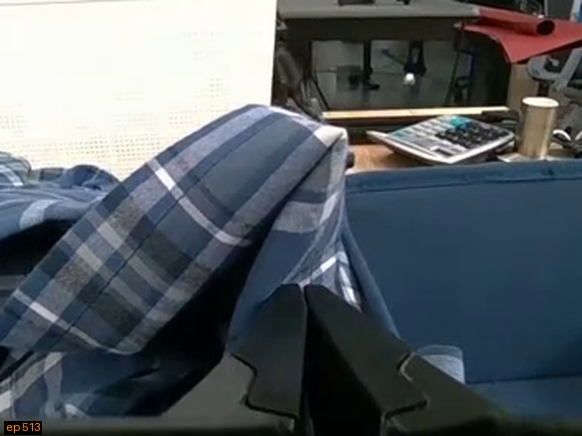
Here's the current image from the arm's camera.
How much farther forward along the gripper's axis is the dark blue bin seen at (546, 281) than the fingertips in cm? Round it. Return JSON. {"estimate_cm": 17}
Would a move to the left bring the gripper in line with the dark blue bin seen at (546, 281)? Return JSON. {"estimate": false}
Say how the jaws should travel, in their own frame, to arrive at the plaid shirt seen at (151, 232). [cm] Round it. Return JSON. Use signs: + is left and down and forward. {"left_cm": 3, "down_cm": -2, "forward_cm": 0}
